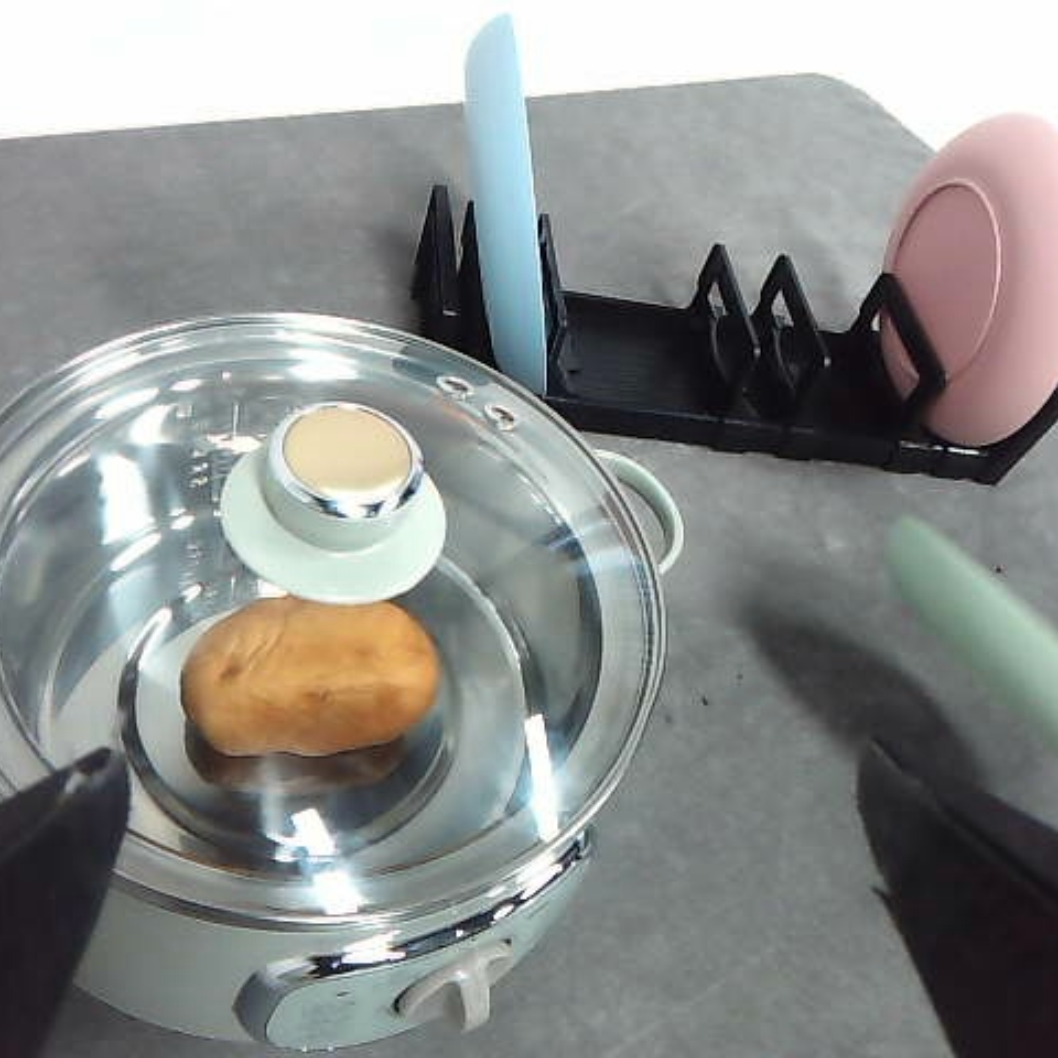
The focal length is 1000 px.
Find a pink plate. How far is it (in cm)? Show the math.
Pixel: (990, 274)
Edge pixels: (964, 134), (1031, 417)
Size in pixels = √((1031 - 964)² + (417 - 134)²) = 291 px
True size ≈ 17.6 cm
Distance from the camera = focal length × true size / size in pixels = 1000 × 17.6 / 291 = 60.5 cm
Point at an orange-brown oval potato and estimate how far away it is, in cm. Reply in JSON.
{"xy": [307, 677], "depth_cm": 35.9}
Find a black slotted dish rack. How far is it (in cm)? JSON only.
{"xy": [743, 386], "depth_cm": 61.3}
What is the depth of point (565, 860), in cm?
31.5
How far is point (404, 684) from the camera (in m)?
0.37
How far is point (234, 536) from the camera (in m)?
0.30
